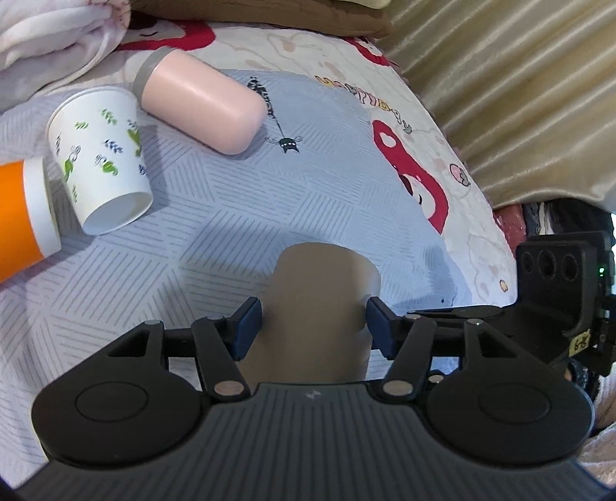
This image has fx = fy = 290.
the spot at (401, 78) observed depth: 684 millimeters
camera depth of the spot at (450, 114): 841 millimeters
the spot at (401, 78) distance from the spot at (450, 114): 278 millimeters
farther from camera (the spot at (425, 367) vs the spot at (108, 199)): The spot at (108, 199)
farther target (the spot at (297, 230), the spot at (477, 130)): The spot at (477, 130)
the spot at (474, 288) camera depth: 444 millimeters
